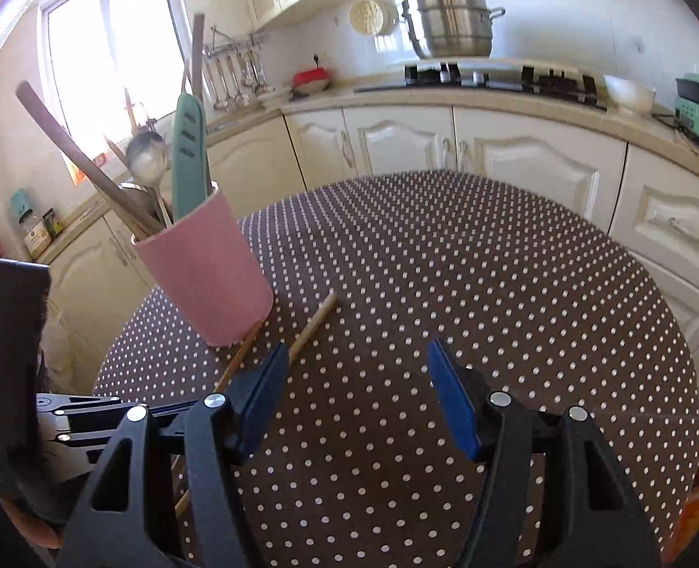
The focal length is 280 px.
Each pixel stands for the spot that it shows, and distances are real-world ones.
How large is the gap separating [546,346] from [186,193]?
0.25m

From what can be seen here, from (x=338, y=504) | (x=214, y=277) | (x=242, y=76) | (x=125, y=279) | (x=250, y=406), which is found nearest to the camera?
(x=250, y=406)

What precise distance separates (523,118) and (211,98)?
1.61 meters

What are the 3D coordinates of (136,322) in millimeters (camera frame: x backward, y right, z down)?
(-269, -257, 48)

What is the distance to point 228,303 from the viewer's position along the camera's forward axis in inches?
7.81

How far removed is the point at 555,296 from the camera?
174 mm

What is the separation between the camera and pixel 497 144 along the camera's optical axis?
20.24 inches

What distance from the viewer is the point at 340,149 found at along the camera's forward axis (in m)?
0.95

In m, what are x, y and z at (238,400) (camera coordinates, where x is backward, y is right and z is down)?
(-0.080, -0.035, 0.037)

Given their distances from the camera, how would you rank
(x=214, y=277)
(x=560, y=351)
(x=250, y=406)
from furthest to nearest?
1. (x=214, y=277)
2. (x=560, y=351)
3. (x=250, y=406)

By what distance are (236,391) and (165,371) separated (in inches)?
7.22

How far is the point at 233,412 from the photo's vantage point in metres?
0.07

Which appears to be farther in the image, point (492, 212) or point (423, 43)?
point (423, 43)

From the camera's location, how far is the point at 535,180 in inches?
19.47

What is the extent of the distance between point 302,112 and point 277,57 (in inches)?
35.04

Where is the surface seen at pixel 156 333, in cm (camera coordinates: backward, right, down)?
(-24.6, -20.4, 5.4)

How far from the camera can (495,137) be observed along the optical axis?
19.99 inches

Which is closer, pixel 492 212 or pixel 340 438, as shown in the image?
pixel 340 438

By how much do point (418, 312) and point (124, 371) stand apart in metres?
0.29

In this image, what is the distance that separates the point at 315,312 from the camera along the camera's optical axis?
0.22 metres

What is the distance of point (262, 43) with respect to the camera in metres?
1.22

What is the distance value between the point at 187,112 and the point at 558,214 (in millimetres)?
342

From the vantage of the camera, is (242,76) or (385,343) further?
(242,76)
